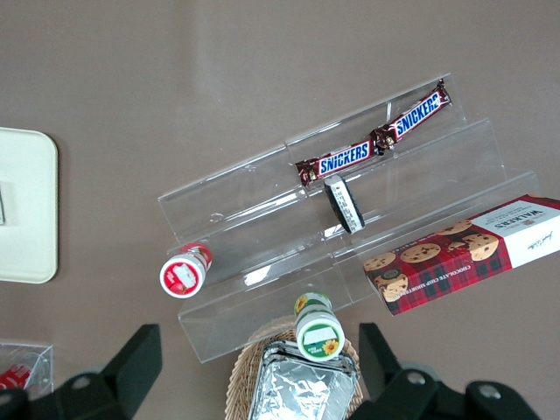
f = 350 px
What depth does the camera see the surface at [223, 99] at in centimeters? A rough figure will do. 56 cm
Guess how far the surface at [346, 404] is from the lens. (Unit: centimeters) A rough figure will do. 55 cm
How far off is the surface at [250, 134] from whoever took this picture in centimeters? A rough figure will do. 56 cm
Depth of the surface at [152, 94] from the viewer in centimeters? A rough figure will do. 55 cm
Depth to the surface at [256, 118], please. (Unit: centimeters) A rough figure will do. 56 cm
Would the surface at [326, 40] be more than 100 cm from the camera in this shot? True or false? false
